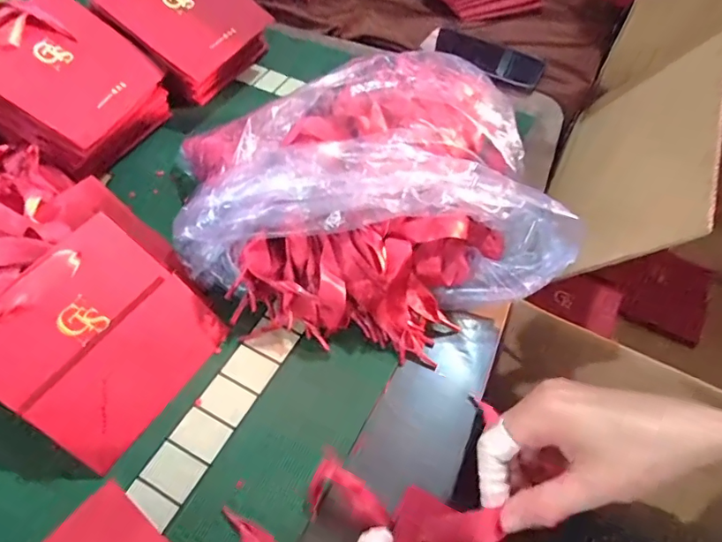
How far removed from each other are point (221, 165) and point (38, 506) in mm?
287

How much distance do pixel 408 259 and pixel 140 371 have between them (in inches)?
8.76

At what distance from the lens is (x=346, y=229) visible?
39.5cm

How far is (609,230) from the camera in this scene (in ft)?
2.581

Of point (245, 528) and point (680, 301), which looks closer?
point (245, 528)

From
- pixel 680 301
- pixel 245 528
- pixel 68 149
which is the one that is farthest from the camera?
pixel 680 301

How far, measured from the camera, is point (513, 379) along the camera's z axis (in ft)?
1.700

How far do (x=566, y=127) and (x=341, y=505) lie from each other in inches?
22.14

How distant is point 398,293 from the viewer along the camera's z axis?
15.86 inches

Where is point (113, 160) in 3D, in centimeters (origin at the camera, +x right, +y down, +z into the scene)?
(-25.3, -11.3, 51.5)

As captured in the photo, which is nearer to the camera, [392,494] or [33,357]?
[33,357]

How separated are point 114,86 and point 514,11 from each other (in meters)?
0.553

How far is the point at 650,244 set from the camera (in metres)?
0.787

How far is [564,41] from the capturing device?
712 millimetres

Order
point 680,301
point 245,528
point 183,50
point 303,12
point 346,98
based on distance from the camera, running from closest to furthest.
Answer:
point 245,528, point 346,98, point 183,50, point 303,12, point 680,301

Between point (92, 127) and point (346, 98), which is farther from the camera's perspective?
point (92, 127)

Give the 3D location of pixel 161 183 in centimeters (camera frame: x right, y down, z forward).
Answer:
(-20.7, -9.1, 52.4)

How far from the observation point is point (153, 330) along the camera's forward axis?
1.303 feet

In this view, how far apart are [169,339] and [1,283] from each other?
12.0cm

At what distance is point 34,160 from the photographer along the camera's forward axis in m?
0.456

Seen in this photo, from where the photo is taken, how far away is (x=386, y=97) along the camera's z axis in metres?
0.431

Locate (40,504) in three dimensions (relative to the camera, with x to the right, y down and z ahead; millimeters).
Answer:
(-219, 159, 343)

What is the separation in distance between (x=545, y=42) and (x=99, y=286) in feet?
2.105
